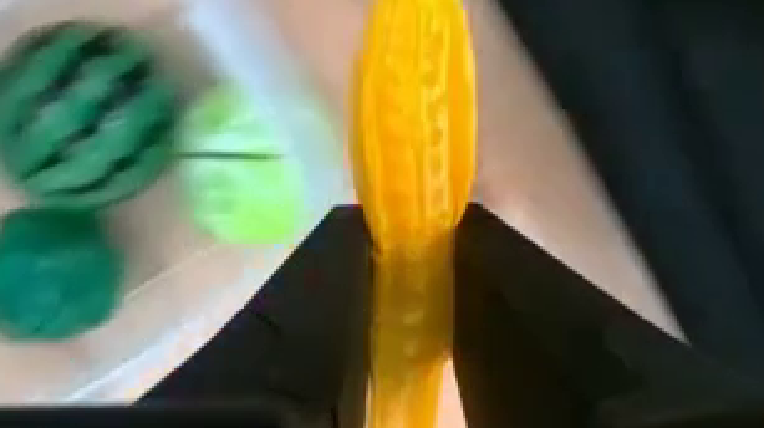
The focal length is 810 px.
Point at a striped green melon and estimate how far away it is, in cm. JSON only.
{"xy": [83, 103], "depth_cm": 23.0}
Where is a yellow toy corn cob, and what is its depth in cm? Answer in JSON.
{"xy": [414, 123], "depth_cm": 9.7}
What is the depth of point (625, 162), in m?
0.231
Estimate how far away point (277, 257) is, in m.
0.279
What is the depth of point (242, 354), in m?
0.066
